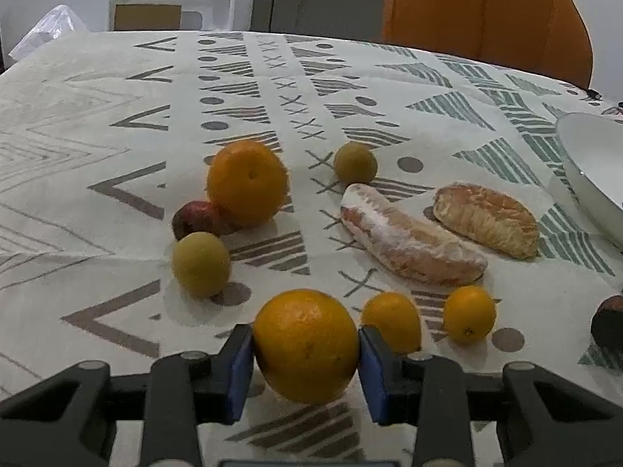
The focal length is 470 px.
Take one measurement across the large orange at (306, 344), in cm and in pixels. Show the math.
Physical size ~ 3.6 cm
Endpoints: (298, 289), (316, 405)
Size in the image = sqrt((316 - 298)**2 + (405 - 289)**2) = 117 px
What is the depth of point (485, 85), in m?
0.451
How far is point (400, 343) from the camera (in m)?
0.184
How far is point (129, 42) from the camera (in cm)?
43.2
